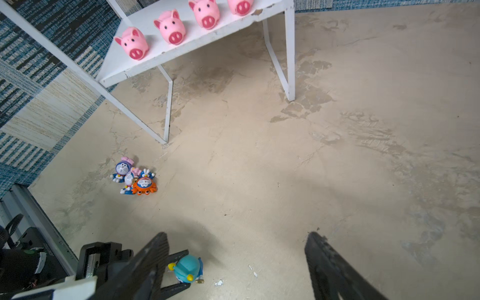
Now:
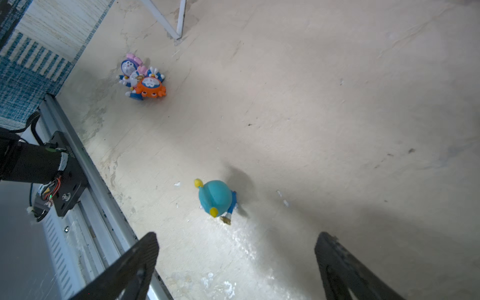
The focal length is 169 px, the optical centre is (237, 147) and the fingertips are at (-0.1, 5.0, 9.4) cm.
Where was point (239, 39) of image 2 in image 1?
[213, 150]
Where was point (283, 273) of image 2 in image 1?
out of view
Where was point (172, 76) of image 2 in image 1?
[161, 174]
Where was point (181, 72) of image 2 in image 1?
[169, 171]
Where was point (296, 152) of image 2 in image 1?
[258, 234]
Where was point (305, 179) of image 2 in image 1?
[265, 254]
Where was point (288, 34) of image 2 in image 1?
[244, 150]
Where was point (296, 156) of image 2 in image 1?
[258, 238]
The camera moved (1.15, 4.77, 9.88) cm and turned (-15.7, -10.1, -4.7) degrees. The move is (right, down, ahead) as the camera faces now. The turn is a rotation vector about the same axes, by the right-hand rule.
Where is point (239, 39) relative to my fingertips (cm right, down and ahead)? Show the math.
Same point in image 1: (213, 150)
Lens distortion: small, but non-square pixels can throw off triangulation
Depth ≈ 22.8 cm
Right of the camera ≈ 0.3 cm
Down from the camera ≈ -13.6 cm
From the fingertips = (right, down, depth) - fingertips = (0.3, -13.6, 22.8) - (-0.1, 5.0, 9.4) = (0.4, -18.6, 13.4) cm
Between the fingers? no
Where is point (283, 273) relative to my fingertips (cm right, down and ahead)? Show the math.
Same point in image 1: out of view, so can't triangulate
Depth ≈ 13.9 cm
Right of the camera ≈ 3.8 cm
Down from the camera ≈ 9.7 cm
From the fingertips = (right, down, depth) - fingertips = (3.8, 9.7, 13.9) - (-0.1, 5.0, 9.4) = (3.9, 4.7, 4.5) cm
Between the fingers? no
